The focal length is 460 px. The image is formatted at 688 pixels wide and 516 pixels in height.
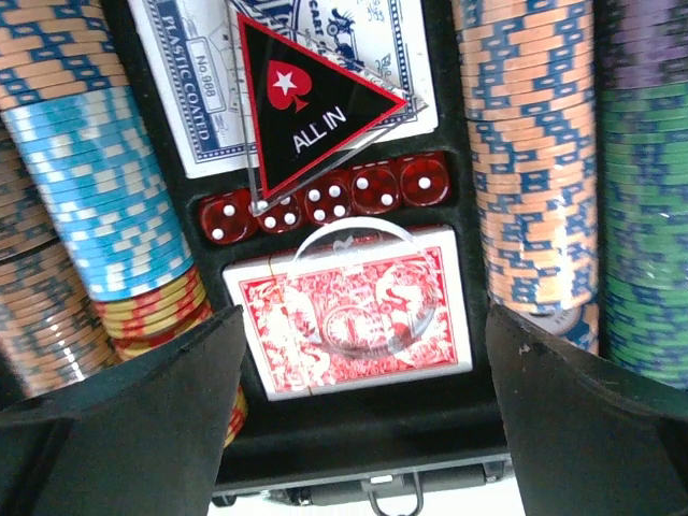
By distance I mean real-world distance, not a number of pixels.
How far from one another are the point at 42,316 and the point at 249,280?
0.077 m

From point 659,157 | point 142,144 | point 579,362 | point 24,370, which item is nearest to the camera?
point 579,362

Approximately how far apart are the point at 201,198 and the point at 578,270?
0.450 ft

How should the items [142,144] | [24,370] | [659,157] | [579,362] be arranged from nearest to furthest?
1. [579,362]
2. [659,157]
3. [142,144]
4. [24,370]

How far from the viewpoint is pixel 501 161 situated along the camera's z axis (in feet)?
0.471

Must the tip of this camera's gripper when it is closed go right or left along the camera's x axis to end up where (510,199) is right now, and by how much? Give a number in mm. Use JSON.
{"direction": "right", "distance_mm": 47}

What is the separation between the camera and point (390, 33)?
0.479 feet

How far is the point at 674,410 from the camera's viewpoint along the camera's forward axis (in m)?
0.063

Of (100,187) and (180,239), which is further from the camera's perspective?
(180,239)

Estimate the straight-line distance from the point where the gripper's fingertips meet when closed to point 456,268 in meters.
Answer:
0.047

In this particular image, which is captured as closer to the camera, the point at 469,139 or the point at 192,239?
the point at 469,139

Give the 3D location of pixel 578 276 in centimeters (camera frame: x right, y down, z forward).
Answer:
(8.0, 0.6, 15.2)

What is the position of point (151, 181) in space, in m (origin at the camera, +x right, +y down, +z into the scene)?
(-0.067, -0.027, 0.164)

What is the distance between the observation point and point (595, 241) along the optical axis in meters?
0.154

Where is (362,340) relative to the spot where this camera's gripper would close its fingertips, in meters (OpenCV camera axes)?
(0.001, 0.014, 0.038)

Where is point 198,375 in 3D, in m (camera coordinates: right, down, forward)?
(-0.034, 0.028, 0.110)

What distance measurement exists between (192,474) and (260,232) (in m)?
0.096

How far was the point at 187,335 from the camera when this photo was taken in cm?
11.8

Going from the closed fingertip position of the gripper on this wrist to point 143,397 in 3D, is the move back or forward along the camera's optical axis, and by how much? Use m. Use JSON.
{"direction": "back", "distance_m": 0.064}

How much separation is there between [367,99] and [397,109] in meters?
0.010

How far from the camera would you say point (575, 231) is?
146mm

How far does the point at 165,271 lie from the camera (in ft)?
0.557

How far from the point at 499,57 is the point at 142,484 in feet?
0.445

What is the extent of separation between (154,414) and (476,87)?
124mm

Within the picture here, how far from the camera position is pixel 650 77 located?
5.18 inches

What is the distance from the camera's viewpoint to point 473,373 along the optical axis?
192 millimetres

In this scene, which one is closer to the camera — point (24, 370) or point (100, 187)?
point (100, 187)
